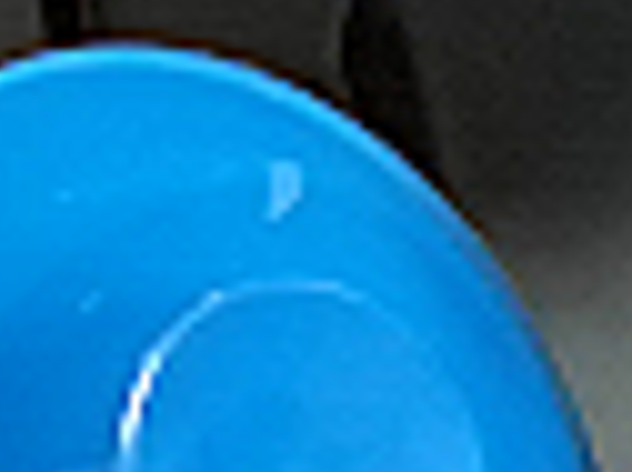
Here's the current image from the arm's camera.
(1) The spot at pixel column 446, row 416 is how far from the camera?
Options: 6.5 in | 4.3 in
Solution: 6.5 in
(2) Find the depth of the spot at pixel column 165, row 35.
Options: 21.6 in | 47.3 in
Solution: 21.6 in
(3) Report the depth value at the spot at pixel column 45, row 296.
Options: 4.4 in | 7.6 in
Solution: 7.6 in
